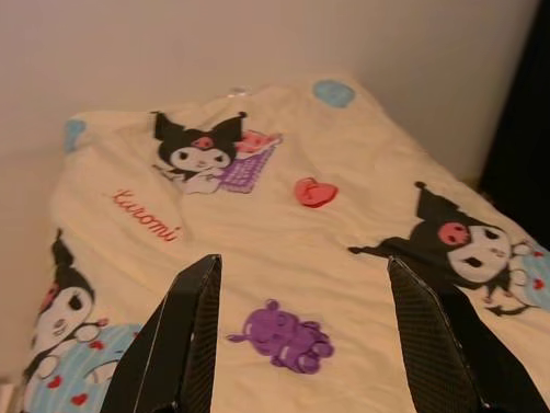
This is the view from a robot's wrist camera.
Question: Compute the depth of the spot at (x=339, y=76) in camera coordinates. Measure in centimeters. Return JSON.
Answer: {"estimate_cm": 98.8}

Question: What's the spatial distance between the spot at (x=379, y=373) and the spot at (x=64, y=88)? Measure in centimeters. Return JSON.
Answer: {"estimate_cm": 75.4}

Question: Can you tell if the spot at (x=276, y=18) is more than 42 cm away from the camera? Return JSON.
Answer: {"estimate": true}

Question: What's the spatial distance between the spot at (x=54, y=171) and the spot at (x=339, y=76)? Measure in centimeters. Return JSON.
Answer: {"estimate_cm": 62.0}

Question: From this vantage point, how far off is the spot at (x=427, y=227)? Measure in centimeters. Return JSON.
Answer: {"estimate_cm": 64.6}

Question: Looking at this photo, what's the depth of the spot at (x=359, y=287)? Measure in centimeters. Return JSON.
Answer: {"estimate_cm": 56.9}

Question: How far off is the spot at (x=379, y=373) from whoever took this picture? Measure in centimeters. Return JSON.
Answer: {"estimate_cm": 46.5}

